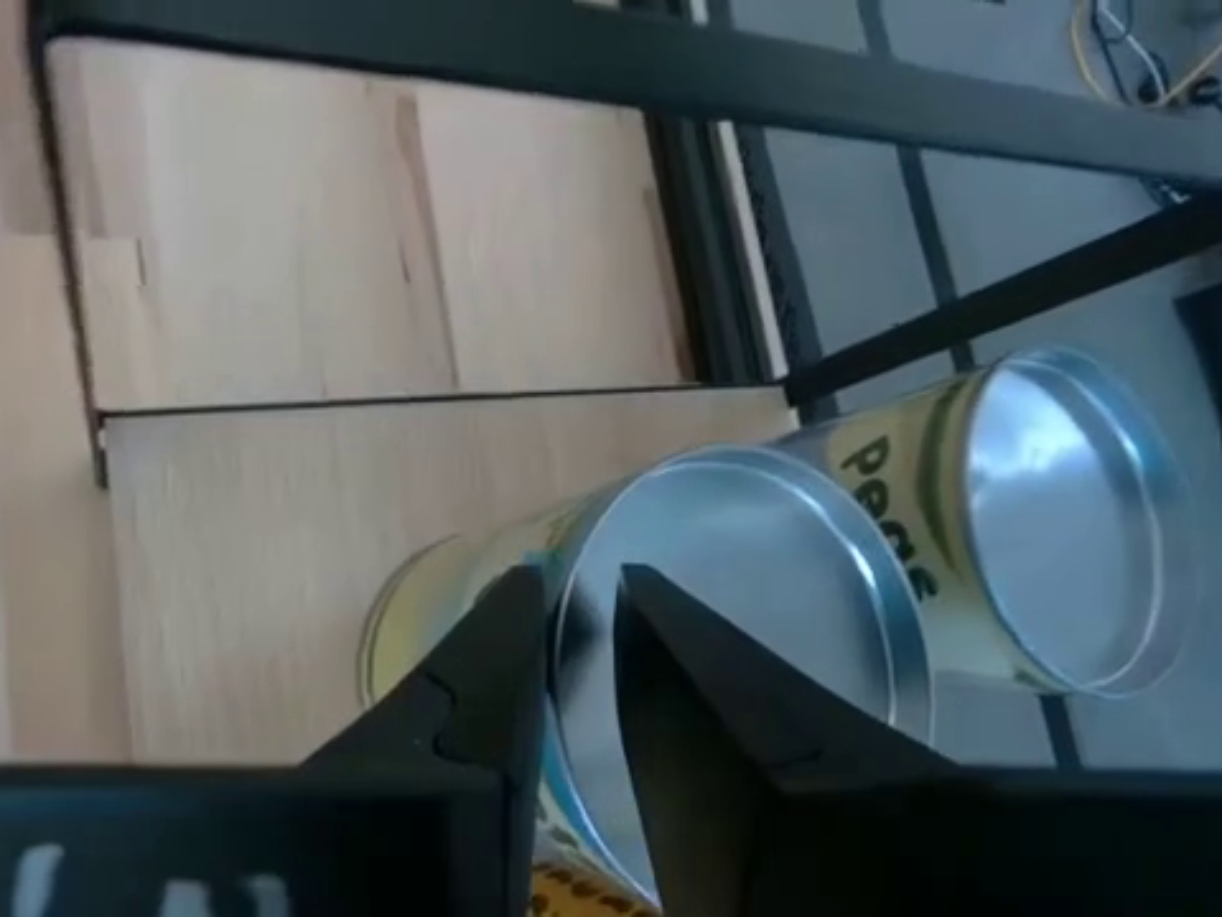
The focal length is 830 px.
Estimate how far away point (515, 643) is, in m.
0.08
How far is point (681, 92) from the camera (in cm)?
8.1
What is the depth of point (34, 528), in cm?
20.6
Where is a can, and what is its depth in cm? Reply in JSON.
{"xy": [1009, 472], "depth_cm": 14.6}
